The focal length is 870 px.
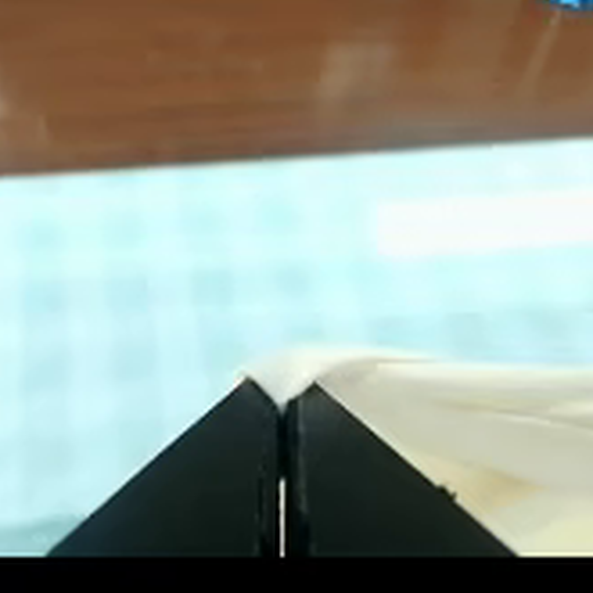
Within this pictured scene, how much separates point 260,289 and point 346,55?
35.6 centimetres

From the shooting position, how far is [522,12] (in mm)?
1095

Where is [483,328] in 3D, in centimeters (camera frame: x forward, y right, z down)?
(81.4, 17.6, 3.0)

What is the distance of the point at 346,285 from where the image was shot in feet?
2.72

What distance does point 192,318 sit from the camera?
2.604 feet

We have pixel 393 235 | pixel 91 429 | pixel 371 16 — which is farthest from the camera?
pixel 371 16

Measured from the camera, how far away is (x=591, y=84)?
1026mm

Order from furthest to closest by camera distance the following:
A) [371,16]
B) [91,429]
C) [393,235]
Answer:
[371,16]
[393,235]
[91,429]

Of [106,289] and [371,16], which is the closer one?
[106,289]

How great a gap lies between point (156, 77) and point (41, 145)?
0.520 ft

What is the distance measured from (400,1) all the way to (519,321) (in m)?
0.48

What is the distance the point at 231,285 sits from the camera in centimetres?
81.7

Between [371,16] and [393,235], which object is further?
[371,16]

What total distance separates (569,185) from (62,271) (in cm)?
53.6

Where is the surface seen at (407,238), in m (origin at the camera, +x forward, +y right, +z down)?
(0.866, 0.112, -0.058)

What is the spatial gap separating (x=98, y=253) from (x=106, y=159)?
122 mm

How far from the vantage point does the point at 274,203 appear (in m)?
0.88

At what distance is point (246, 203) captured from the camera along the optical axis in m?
0.88

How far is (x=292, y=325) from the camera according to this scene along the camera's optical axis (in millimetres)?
798

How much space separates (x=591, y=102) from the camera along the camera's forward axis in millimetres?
1007

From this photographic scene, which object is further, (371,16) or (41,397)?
(371,16)

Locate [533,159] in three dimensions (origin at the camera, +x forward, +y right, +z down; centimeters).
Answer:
(94.4, 26.0, -15.0)

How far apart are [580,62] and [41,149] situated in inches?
25.38
